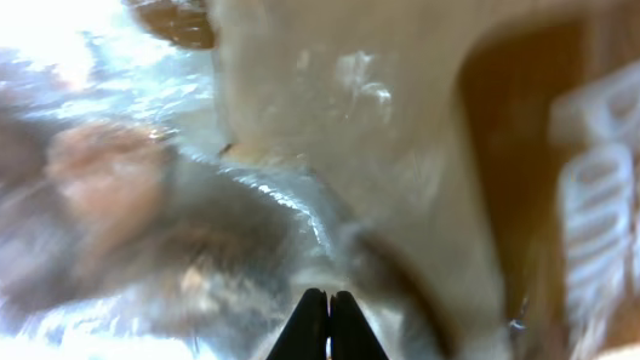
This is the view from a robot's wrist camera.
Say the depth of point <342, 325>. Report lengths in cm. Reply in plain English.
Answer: Roughly 7.4 centimeters.
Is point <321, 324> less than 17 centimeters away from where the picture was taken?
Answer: yes
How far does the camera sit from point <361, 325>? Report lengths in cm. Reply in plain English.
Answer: Its depth is about 7.4 centimeters.
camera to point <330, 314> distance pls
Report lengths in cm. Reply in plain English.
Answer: Its depth is about 8.1 centimeters.
